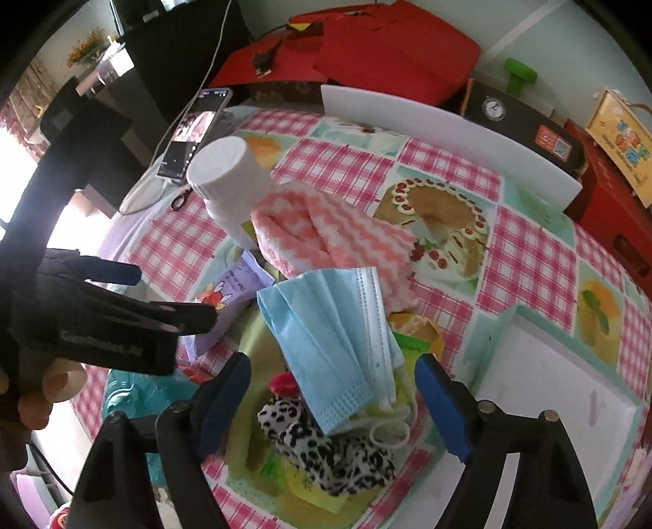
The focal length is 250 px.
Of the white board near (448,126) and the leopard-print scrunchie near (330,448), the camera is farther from the white board.
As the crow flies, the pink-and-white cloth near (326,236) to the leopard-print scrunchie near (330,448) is 13.5 cm.
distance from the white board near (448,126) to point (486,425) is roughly 33.2 cm
